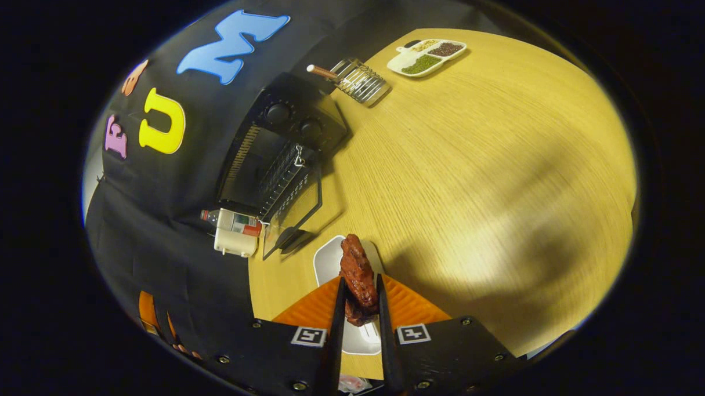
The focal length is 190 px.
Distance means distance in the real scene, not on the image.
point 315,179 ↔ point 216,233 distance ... 0.482 m.
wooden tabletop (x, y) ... 477,162
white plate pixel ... 333,258
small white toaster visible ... Nope.
